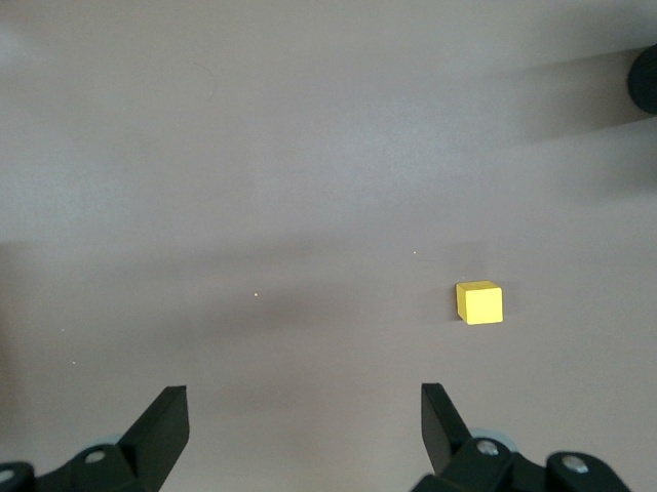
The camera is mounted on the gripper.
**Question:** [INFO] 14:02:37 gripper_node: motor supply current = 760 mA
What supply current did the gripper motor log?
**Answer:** The log gives a motor supply current of 760 mA.

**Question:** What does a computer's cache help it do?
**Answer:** Reach frequently used data faster

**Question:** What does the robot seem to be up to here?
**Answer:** Probably picking up a block

**Question:** Depth to the point at (622, 149), please. In inches, please.
**Answer:** 22.0 inches.

**Question:** Can you tell how far the point at (368, 130) is from the camera? In inches, please.
**Answer:** 22.3 inches.

**Question:** Need depth of the block at pixel (479, 301) from the camera. In inches, please.
**Answer:** 21.6 inches.

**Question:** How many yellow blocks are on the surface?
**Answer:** There is one yellow block.

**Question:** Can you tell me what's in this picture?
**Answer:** A small yellow block sits on a plain grey surface, with black gripper fingers at the bottom and a dark rounded object at the right edge.

**Question:** What is the depth value of the point at (567, 245)? In inches, please.
**Answer:** 22.9 inches.

